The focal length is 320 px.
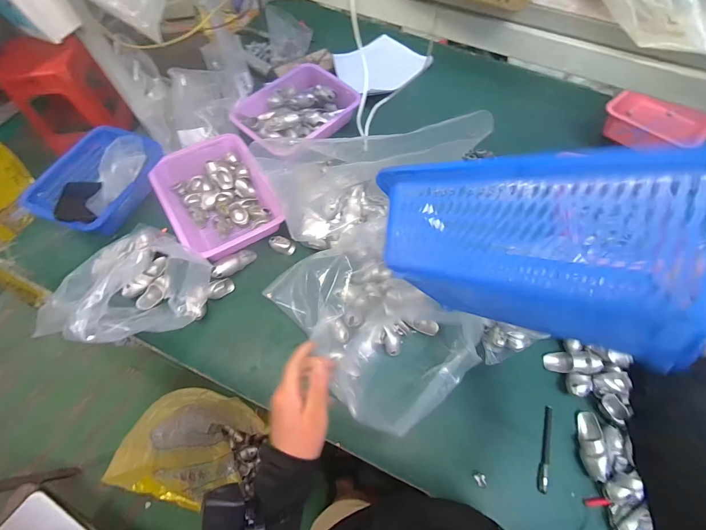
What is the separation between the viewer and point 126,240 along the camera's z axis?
2.269ft

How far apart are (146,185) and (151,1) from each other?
1.360 feet

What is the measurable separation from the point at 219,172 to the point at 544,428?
0.866 m

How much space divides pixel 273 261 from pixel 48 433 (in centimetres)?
119.5

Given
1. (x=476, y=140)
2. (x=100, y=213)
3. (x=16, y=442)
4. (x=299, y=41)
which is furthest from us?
(x=16, y=442)

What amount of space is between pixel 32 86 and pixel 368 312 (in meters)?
1.813

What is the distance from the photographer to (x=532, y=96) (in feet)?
3.150

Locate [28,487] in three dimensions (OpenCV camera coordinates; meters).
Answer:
(-0.907, 0.623, 0.900)

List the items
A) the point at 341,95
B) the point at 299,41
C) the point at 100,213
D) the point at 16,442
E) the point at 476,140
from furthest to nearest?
1. the point at 16,442
2. the point at 299,41
3. the point at 341,95
4. the point at 100,213
5. the point at 476,140

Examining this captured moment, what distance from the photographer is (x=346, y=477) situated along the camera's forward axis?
104.8cm

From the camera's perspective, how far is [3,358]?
4.062 ft

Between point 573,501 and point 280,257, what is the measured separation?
0.705 meters

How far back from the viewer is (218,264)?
0.681 metres

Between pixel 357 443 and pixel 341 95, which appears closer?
pixel 357 443

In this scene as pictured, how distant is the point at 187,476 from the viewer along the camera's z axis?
0.819 m

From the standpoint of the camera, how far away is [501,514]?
0.518 meters

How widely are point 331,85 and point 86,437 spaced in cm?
148.1

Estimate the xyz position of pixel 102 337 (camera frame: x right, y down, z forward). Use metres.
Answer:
(-0.377, 0.109, 0.484)

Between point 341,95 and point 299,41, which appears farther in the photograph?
point 299,41

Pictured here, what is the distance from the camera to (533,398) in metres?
0.618

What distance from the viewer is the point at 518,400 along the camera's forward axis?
621mm

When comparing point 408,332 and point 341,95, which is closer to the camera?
point 408,332

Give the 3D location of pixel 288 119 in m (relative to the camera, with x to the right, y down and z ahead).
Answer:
(-0.164, -0.373, 0.822)
